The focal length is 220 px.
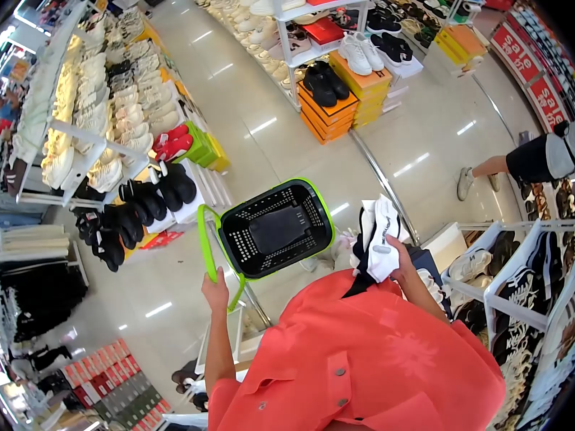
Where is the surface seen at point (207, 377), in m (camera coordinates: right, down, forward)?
(-0.172, 0.364, 0.370)

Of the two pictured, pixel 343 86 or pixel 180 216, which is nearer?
pixel 343 86

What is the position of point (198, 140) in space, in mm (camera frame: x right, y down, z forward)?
(-509, -436, 1152)

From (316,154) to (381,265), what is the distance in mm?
1112

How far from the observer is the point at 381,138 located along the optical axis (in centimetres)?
160.7

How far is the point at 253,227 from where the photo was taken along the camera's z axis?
1.41 meters

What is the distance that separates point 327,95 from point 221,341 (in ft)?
3.64

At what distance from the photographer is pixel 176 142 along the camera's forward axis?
1.08 m

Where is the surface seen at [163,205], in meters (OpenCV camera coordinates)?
(-0.683, -0.058, 1.087)

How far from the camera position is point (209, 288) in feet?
1.72

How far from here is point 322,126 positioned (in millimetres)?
1260

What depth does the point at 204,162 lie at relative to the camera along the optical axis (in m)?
1.29

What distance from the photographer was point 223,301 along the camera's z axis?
0.52m

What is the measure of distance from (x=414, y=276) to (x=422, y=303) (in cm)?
7.5

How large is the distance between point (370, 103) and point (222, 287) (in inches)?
48.54

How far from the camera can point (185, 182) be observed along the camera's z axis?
3.538 ft

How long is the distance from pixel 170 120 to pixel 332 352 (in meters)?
1.38

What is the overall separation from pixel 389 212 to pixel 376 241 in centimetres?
9.6

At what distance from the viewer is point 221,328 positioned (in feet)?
1.58
